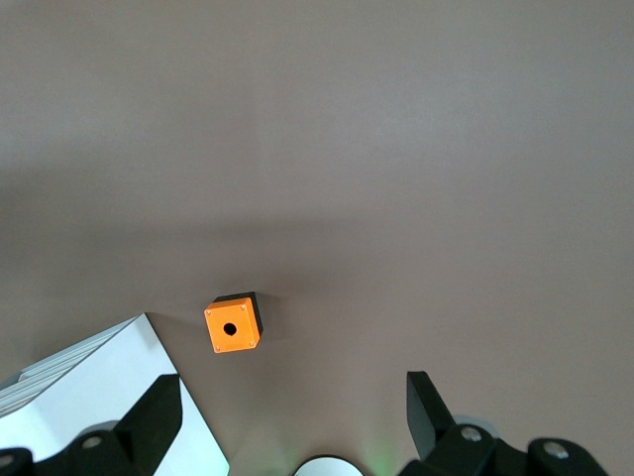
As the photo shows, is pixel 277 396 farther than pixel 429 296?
Yes

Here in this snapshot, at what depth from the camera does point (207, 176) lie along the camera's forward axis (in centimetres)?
63.8

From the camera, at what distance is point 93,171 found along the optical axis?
65.2 centimetres

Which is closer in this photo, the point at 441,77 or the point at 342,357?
the point at 441,77

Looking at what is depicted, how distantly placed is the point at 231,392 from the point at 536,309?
56.2 centimetres

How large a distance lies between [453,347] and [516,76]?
1.466 feet

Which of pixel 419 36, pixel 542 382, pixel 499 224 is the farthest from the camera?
pixel 542 382

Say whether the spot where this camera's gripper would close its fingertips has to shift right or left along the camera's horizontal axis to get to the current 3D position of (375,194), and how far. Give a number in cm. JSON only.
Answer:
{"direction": "right", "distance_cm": 10.2}

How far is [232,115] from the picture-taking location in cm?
61.5

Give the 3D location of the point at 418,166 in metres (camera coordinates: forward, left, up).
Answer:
(0.608, -0.157, 0.117)

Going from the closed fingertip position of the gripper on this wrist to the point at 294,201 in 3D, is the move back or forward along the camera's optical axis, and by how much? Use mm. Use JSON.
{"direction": "forward", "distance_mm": 472}

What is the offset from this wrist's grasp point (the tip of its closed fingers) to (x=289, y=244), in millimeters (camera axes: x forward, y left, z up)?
(487, 40, 52)

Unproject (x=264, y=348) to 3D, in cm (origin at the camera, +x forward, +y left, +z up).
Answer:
(69.4, 10.1, -19.7)

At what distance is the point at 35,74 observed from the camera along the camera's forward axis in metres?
0.627

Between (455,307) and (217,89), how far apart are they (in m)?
0.532

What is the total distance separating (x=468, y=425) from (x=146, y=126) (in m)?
0.662

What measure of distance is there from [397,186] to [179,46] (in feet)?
1.348

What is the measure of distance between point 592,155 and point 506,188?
0.135 m

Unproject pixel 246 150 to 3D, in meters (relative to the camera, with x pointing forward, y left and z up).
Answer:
(0.625, 0.120, 0.146)

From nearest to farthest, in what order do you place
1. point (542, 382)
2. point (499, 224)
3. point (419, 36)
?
point (419, 36), point (499, 224), point (542, 382)

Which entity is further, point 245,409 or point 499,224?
point 245,409

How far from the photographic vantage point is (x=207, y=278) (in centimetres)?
67.4

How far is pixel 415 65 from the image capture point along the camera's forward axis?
579 mm

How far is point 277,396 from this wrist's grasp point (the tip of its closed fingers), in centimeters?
59.9

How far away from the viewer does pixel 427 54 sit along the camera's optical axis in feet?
1.882

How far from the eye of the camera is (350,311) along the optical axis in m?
0.667

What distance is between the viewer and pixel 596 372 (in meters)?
0.653
